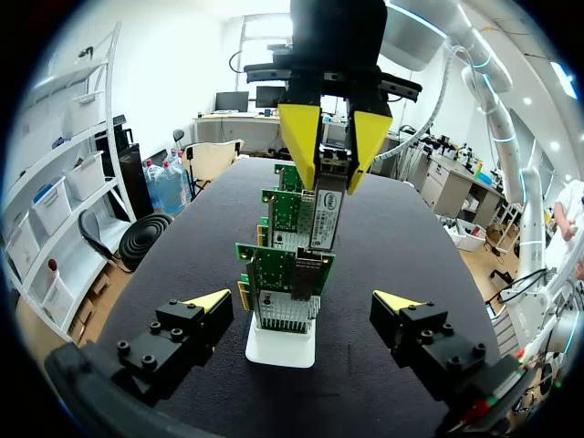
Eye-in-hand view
Tell me how far it is between the module seen at <326, 205> and the end card seen at <275, 278>.
Answer:
Around 7.3 cm.
Can you tell if the module seen at <326, 205> is more than 20 cm away from the camera?
Answer:
No.
I want the one farther from the camera, the end card seen at <275, 278> or pixel <453, 316>.
Answer:
Pixel <453, 316>.
